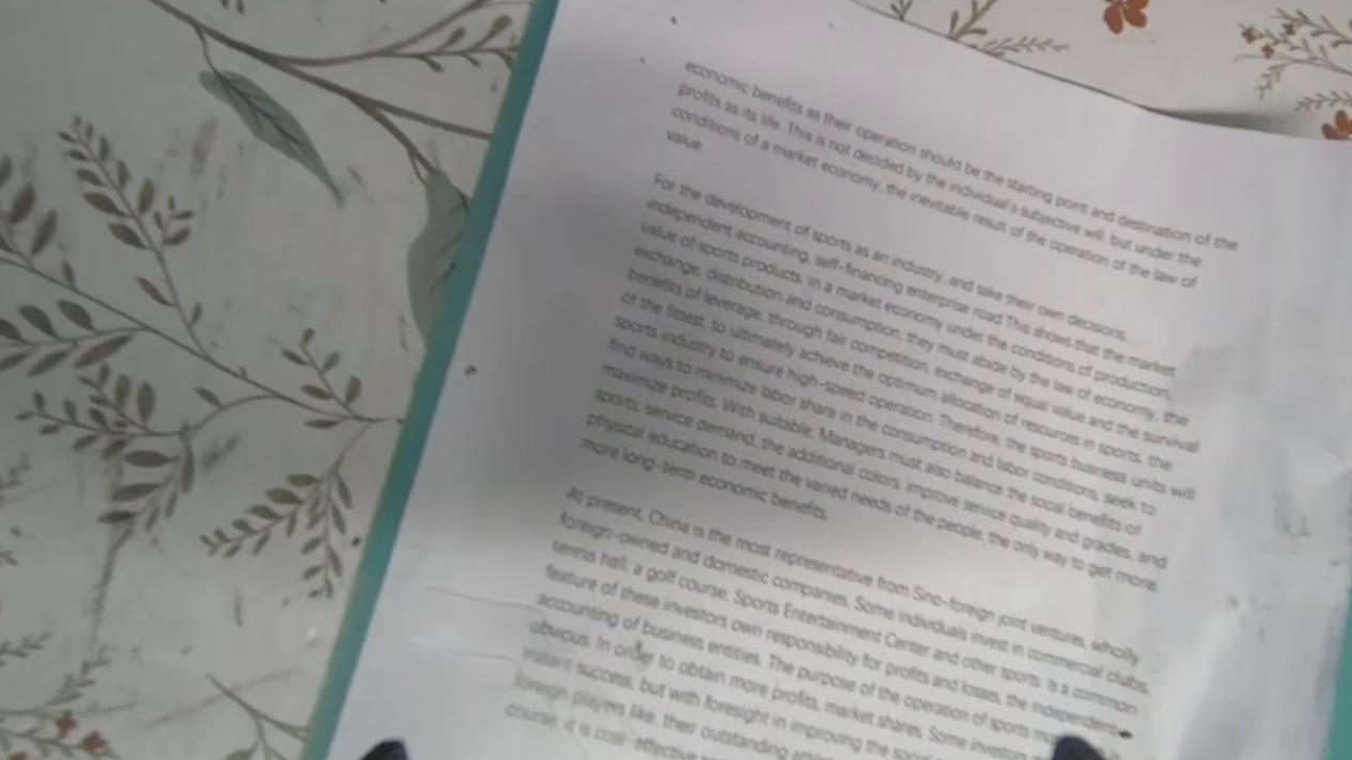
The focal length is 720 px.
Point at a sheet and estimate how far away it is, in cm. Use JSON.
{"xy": [892, 470], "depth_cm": 17.3}
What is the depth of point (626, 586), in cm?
16.2
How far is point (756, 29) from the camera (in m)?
0.183
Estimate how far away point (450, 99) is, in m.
0.170
